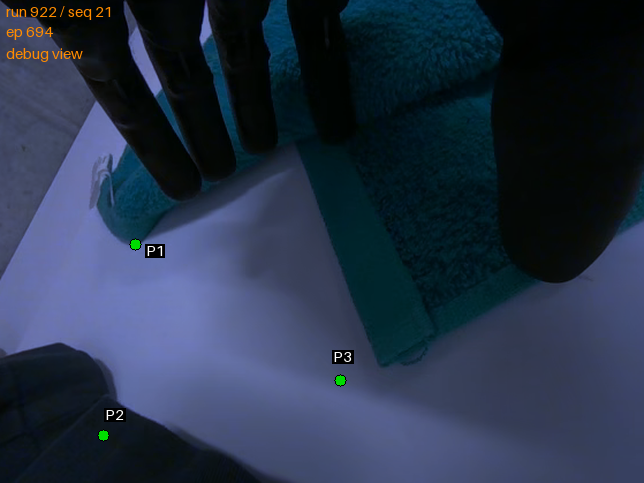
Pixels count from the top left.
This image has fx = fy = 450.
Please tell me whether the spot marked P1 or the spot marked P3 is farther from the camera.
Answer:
the spot marked P1
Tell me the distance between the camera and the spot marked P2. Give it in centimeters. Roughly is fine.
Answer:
around 12 cm
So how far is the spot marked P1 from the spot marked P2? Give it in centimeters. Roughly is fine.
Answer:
around 16 cm
